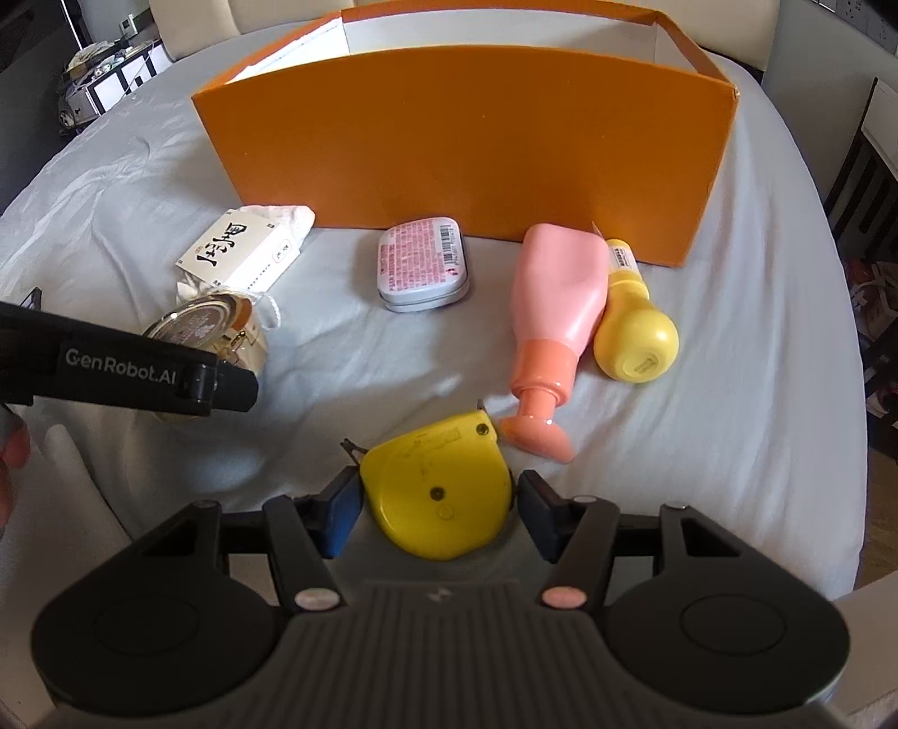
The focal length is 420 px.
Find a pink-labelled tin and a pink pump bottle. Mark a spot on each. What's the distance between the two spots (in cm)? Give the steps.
Pink-labelled tin: at (424, 264), depth ≈ 20.6 cm
Pink pump bottle: at (556, 326), depth ≈ 16.3 cm
Difference across the image ≈ 6.6 cm
Depth difference = 20.6 − 16.3 = 4.3 cm
Total distance = √(difference across the image² + depth difference²) = √(6.6² + 4.3²) = 7.9 cm
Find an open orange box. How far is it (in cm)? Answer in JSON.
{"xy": [466, 146], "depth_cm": 18.3}
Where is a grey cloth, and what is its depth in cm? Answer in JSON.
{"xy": [758, 365], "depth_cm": 17.7}
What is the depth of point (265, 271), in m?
0.23
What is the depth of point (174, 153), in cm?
39.5
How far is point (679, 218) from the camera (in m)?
0.18
